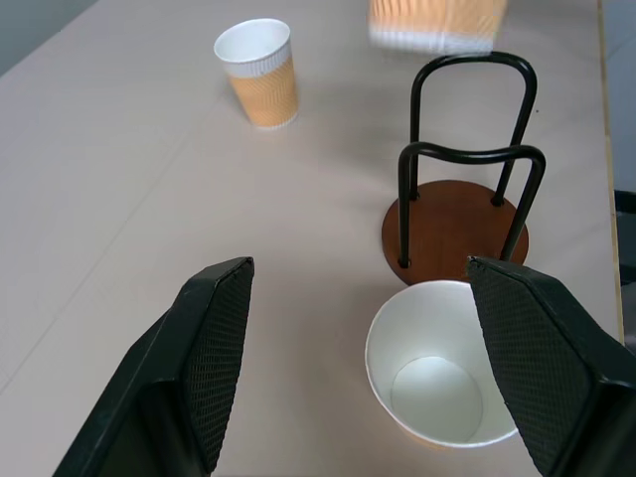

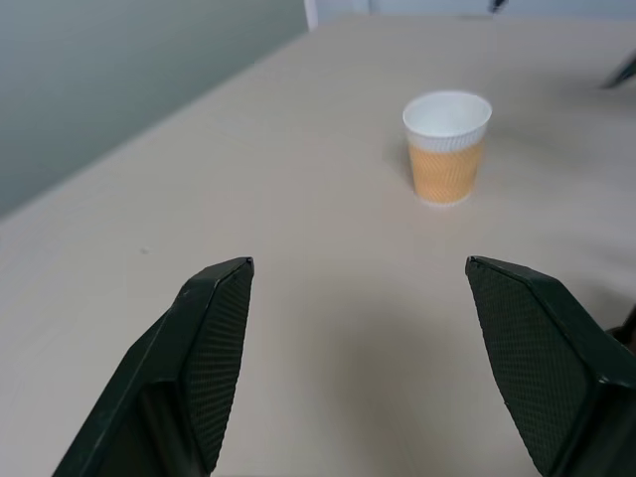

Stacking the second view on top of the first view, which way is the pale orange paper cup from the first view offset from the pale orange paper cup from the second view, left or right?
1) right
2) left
2)
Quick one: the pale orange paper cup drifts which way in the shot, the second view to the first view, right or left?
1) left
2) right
1)
